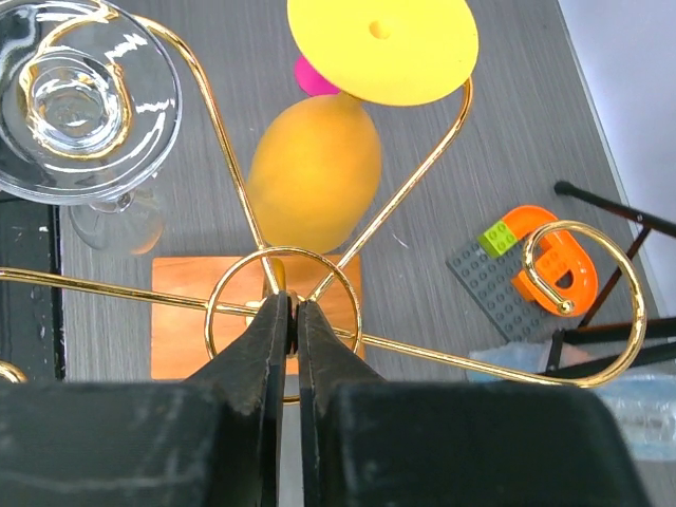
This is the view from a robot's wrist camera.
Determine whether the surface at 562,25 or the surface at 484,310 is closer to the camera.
the surface at 484,310

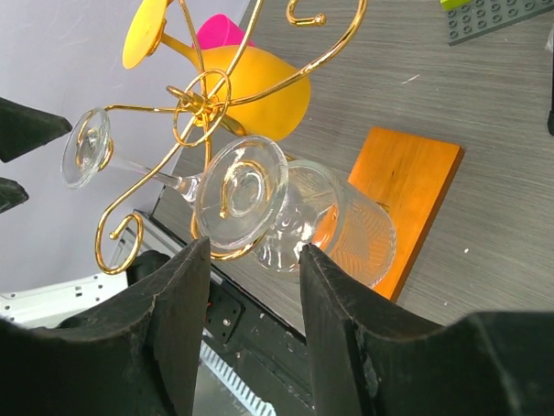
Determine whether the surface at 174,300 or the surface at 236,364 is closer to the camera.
the surface at 174,300

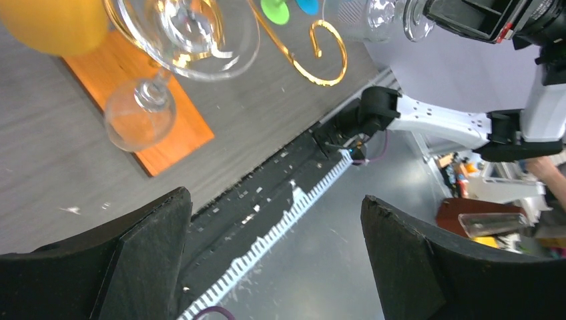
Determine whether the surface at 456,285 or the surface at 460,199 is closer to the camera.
the surface at 456,285

